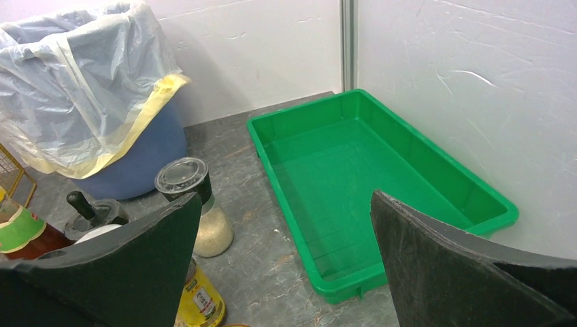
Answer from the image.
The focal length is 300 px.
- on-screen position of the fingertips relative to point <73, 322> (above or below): above
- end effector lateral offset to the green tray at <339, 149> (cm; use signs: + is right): +10.0
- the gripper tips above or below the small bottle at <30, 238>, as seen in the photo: above
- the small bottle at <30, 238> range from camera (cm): 29.6
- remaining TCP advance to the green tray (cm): 28.7
